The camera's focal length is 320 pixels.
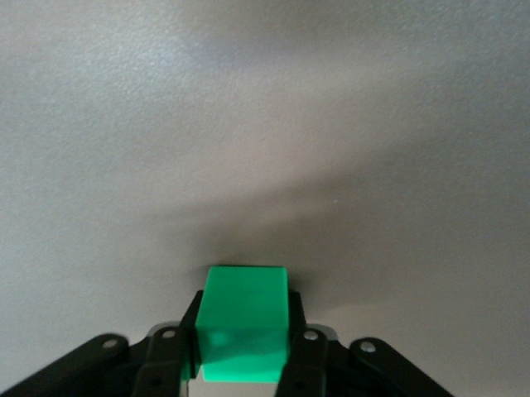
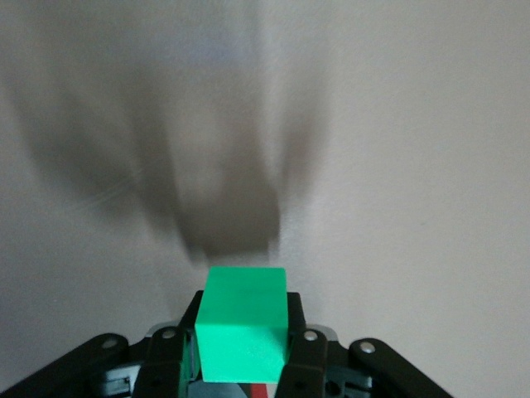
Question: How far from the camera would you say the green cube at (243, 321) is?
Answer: 118 mm

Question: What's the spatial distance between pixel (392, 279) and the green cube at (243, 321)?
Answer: 121 mm

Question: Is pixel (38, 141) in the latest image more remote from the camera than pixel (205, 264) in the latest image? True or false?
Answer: false

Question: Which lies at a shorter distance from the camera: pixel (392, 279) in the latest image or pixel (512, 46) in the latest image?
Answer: pixel (512, 46) in the latest image

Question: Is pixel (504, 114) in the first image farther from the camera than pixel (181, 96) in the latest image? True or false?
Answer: false

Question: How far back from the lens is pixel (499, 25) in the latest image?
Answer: 144 mm

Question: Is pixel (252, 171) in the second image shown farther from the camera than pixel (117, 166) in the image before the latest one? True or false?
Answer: true

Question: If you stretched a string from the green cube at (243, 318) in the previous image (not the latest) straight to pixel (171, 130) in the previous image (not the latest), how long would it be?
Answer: 76 mm

